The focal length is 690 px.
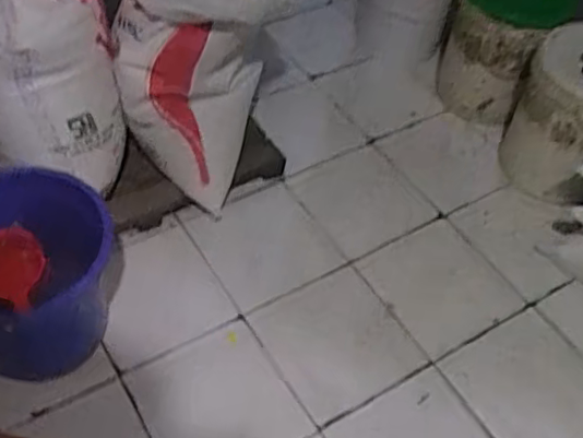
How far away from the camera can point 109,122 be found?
1475 mm

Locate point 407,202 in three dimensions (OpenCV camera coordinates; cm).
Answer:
(28.5, -4.2, 173.5)

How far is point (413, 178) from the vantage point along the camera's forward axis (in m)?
1.78

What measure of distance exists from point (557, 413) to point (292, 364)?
54.4 centimetres

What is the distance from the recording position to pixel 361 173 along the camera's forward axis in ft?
5.81

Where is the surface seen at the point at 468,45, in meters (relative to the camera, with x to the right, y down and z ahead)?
(0.453, -0.447, 1.799)

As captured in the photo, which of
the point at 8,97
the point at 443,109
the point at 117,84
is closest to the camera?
the point at 8,97

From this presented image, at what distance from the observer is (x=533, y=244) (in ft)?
5.43

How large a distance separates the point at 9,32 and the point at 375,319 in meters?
0.97

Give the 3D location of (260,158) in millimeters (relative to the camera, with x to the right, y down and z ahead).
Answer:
(-81, -155, 1773)

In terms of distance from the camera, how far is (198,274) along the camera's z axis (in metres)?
1.66

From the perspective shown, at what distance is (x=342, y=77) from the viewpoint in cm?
205.7

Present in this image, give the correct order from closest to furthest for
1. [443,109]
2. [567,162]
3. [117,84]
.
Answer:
[117,84]
[567,162]
[443,109]

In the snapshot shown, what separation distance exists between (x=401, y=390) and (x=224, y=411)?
37.8 centimetres

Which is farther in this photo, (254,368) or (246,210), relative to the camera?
(246,210)

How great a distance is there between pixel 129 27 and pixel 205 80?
192mm

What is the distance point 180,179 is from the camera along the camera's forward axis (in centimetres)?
161.4

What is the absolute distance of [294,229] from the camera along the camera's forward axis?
1.69m

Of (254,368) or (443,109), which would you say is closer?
(254,368)

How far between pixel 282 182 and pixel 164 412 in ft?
2.03

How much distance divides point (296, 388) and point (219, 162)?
22.71 inches

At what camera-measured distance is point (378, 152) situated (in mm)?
1868
